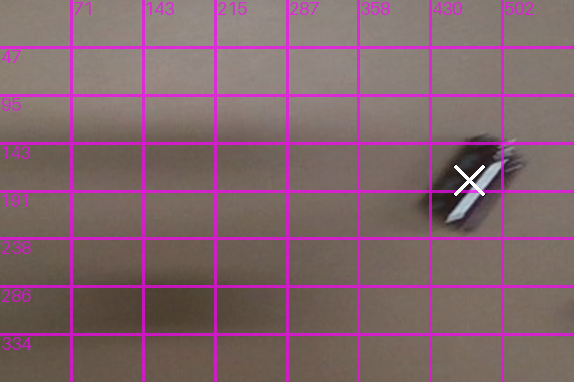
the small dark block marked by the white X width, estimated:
3.6 centimetres
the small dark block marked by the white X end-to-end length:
5.8 centimetres
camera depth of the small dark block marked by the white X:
39.3 centimetres
